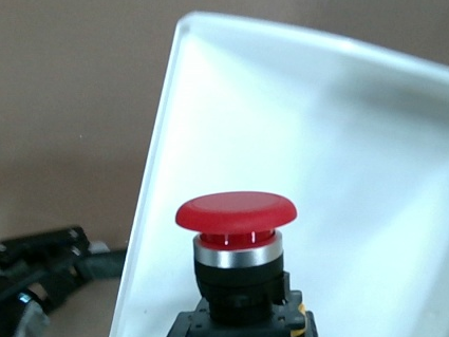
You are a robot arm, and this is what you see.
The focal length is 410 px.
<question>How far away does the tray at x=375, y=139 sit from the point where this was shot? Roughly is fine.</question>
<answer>23 centimeters.</answer>
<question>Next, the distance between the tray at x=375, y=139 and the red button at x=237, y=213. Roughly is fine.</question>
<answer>13 centimeters.</answer>
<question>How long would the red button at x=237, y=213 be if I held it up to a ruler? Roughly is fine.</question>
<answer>4 centimeters.</answer>
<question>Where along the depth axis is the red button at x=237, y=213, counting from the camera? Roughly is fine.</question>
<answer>13 centimeters.</answer>
